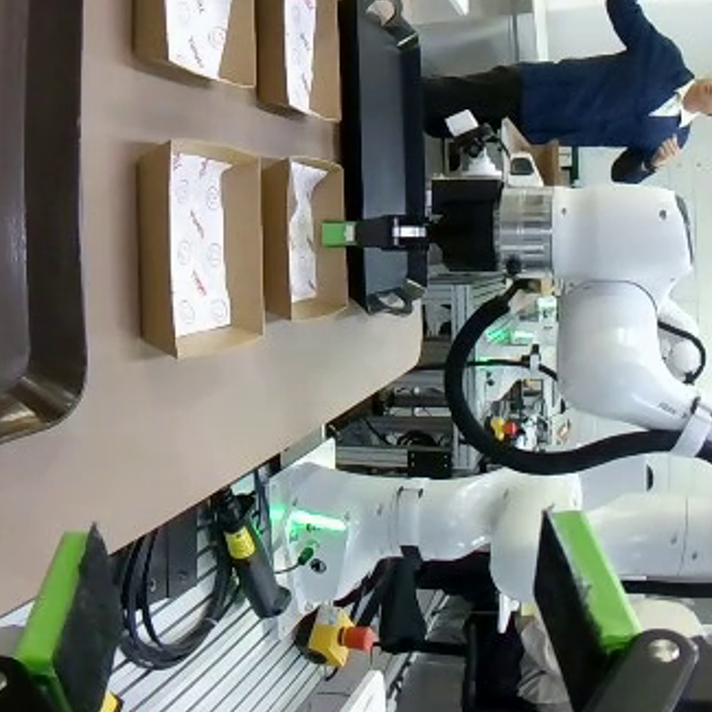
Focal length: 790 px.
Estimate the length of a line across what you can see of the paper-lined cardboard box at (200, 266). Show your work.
True size: about 15.5 cm
Edge pixels: (198, 142), (203, 353)
Size in pixels = sqrt((203 - 198)^2 + (353 - 142)^2) = 211 px
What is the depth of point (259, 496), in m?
0.957
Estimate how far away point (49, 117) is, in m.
0.403
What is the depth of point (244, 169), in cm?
62.5
